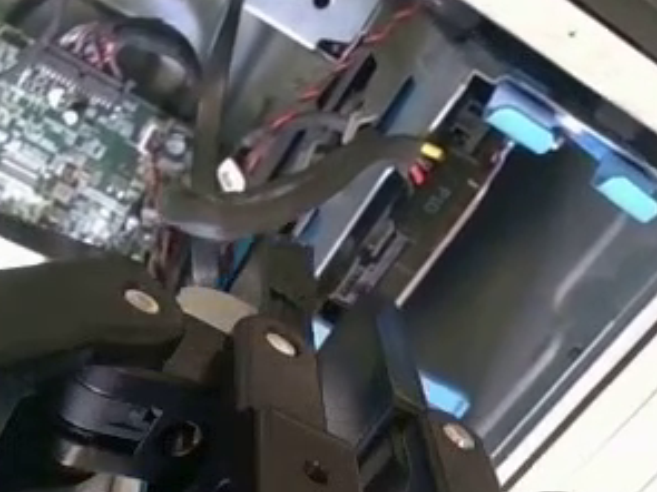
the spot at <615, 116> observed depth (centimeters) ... 20.0
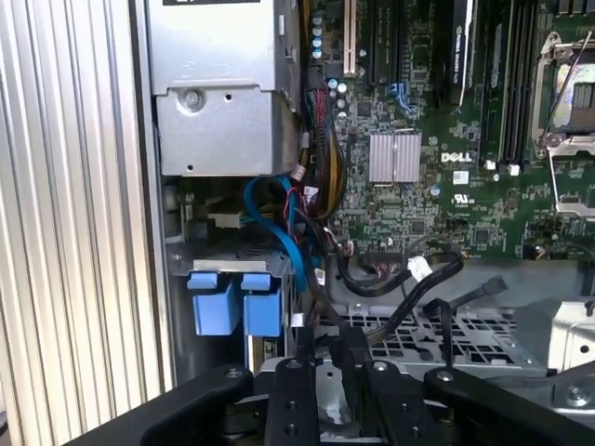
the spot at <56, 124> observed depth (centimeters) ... 37.5
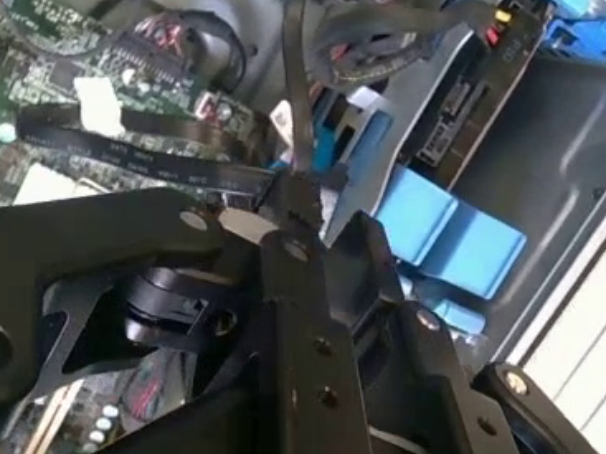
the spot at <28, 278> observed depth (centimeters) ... 7.9
